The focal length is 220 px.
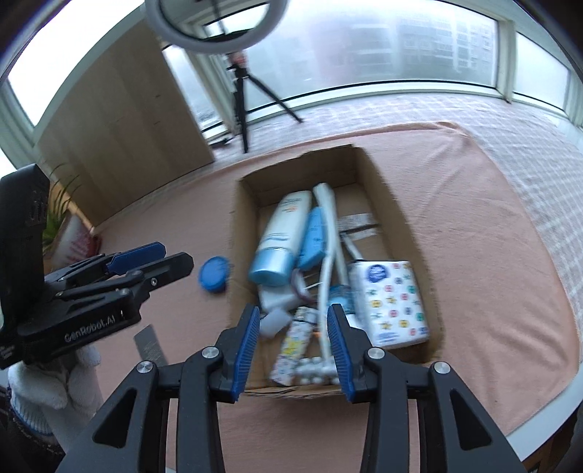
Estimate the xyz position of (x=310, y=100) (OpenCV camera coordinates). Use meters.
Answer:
(0.048, -0.384, 0.475)

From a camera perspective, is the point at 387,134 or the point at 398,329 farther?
the point at 387,134

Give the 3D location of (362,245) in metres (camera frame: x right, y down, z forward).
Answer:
(0.082, -0.008, 0.254)

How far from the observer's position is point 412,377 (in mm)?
65

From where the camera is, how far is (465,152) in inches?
10.98

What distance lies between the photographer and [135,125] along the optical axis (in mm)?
360

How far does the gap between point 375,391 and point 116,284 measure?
14.3 cm

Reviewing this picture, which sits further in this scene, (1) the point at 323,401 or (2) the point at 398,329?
(1) the point at 323,401

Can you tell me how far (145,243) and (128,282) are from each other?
1.138ft

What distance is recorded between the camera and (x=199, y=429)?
0.041 m

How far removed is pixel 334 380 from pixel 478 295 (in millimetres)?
185

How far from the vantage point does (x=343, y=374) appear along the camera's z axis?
75 mm

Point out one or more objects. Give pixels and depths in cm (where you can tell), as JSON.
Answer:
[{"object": "ring light", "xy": [215, 26]}, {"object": "patterned tissue pack", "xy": [390, 302], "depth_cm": 16.4}, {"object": "box", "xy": [242, 233], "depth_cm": 25.6}, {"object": "red sign", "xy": [73, 239]}, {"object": "grey flat card", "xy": [149, 344], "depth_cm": 27.2}]

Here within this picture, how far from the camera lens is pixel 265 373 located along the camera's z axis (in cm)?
20.4

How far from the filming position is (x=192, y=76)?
390mm

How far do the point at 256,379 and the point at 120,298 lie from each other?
5.69 inches

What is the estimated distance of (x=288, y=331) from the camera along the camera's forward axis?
214 mm

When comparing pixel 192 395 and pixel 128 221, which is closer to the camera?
pixel 192 395
